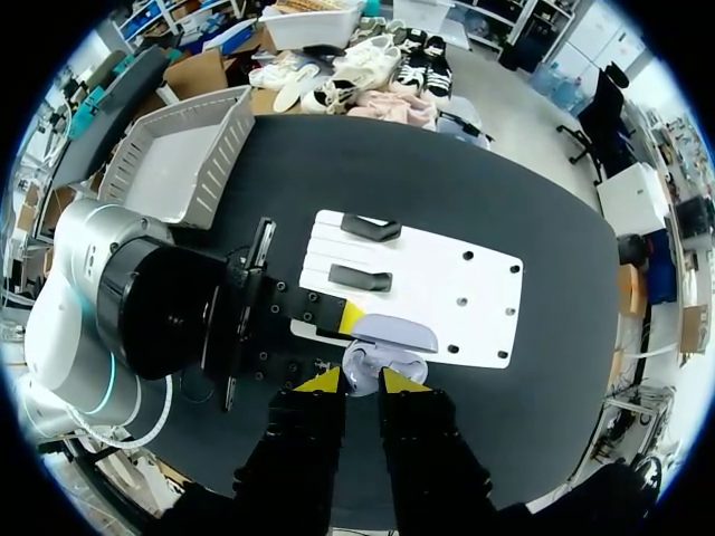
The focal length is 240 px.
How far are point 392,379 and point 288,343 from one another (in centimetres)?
21.2

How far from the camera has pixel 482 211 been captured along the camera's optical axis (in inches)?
12.01

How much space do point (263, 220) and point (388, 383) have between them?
0.389ft

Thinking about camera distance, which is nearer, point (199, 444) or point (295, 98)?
point (199, 444)

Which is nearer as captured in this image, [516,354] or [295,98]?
[516,354]

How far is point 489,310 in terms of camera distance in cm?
27.9

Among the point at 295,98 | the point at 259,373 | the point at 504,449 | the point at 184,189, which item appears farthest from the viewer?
the point at 295,98

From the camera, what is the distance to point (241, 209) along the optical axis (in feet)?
0.973

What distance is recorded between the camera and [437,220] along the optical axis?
0.986 feet

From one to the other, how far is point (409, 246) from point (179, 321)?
10.03 inches

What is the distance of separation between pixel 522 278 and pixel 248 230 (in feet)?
1.316

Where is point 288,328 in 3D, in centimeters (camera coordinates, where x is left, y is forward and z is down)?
(9.1, 27.8, 6.0)

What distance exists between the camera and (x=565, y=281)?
298mm

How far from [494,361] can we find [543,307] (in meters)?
0.127

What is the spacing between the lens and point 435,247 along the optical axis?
287 millimetres

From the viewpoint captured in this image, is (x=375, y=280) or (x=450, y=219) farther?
(x=450, y=219)

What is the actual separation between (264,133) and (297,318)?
349mm

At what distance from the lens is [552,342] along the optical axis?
285 millimetres

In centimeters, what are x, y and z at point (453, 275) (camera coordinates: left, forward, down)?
(-11.5, 28.4, -0.7)

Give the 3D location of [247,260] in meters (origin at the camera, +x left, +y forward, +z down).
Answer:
(0.071, 0.133, -0.012)

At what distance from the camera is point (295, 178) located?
30.4 centimetres

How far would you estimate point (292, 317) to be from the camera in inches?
5.27

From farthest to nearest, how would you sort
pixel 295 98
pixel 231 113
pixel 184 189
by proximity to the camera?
pixel 295 98
pixel 184 189
pixel 231 113
